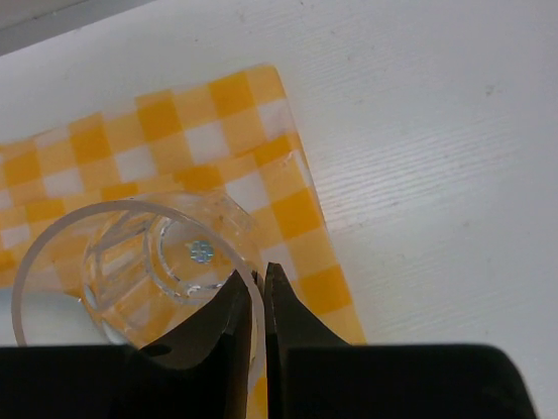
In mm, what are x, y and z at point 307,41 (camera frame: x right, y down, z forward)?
(19, -114, 273)

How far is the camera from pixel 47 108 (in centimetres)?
28.2

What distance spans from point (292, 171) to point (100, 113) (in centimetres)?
14.0

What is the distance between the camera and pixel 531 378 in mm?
256

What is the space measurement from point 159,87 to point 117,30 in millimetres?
54

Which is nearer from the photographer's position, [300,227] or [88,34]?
[300,227]

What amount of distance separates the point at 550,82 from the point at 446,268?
14.1 centimetres

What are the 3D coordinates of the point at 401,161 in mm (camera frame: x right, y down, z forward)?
(81, -32, 266)

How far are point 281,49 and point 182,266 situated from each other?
16.0 centimetres

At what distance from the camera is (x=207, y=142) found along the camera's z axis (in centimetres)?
26.4

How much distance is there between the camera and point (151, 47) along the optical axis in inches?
11.00

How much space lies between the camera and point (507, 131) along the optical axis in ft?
0.87

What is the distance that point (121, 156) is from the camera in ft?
0.88

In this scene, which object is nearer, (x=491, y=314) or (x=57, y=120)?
(x=491, y=314)

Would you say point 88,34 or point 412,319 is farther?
point 88,34

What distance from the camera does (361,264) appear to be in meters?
0.26

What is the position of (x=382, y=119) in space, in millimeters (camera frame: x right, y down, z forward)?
(69, -60, 268)

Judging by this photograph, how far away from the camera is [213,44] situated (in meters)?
0.28

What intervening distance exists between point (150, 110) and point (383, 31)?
166 mm

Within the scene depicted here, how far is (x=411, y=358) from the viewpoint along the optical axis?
1.28 inches

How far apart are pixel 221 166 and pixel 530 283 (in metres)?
0.22
